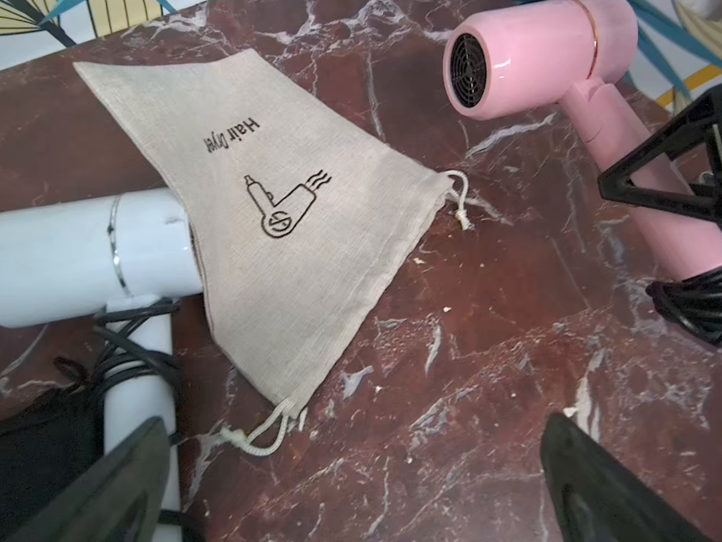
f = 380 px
Lateral offset, tool tip to the beige bag near (312, 207)?
(A) right: 3 centimetres (B) left: 3 centimetres
B
Compute the distance between the fingertips and the white hair dryer near (77, 258).
(A) 4 centimetres (B) 19 centimetres (C) 7 centimetres (D) 12 centimetres
B
How far in front of the tool tip does the beige bag near (312, 207) sit along the gripper's pointing direction, ignoring sideways offset?
(A) 47 centimetres (B) 22 centimetres (C) 212 centimetres (D) 99 centimetres
B
